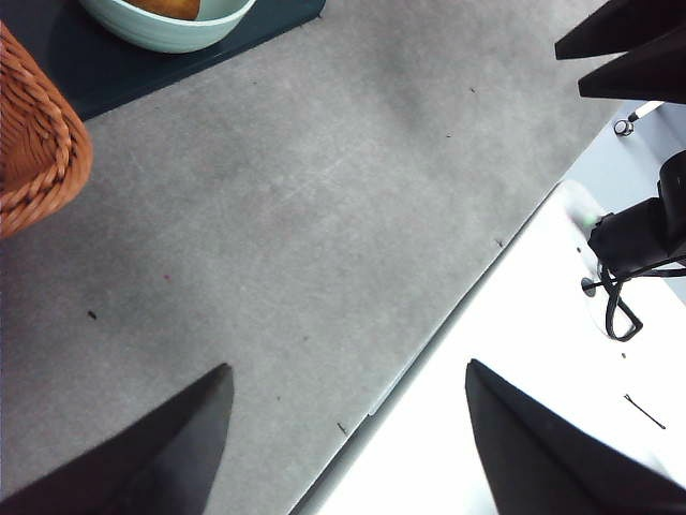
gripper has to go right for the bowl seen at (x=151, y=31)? no
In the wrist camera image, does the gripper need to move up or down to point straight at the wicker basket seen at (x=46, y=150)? I'd say up.
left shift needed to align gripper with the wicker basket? yes
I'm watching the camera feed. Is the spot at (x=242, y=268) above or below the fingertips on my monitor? In the image, the spot at (x=242, y=268) is above the fingertips.
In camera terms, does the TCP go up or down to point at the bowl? Looks like up.
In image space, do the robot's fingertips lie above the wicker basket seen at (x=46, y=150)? No.
